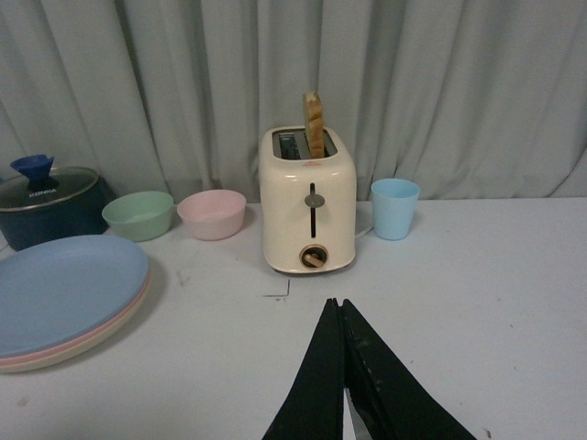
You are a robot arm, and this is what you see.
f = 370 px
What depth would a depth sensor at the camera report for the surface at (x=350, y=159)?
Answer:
0.481 m
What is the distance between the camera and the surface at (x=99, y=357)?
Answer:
0.407 m
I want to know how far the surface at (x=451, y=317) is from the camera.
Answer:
0.449 m
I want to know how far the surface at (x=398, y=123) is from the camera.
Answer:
0.614 m
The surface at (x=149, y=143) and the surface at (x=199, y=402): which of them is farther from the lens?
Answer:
The surface at (x=149, y=143)
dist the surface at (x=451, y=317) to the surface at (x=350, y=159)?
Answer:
0.236 m
